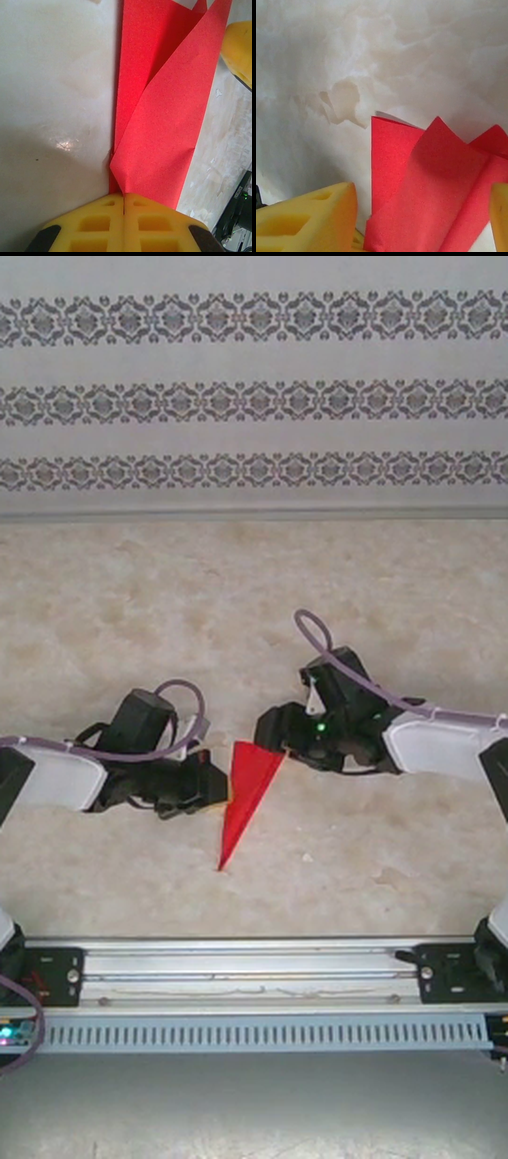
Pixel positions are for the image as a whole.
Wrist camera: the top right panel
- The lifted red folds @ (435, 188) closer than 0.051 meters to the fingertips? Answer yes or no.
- yes
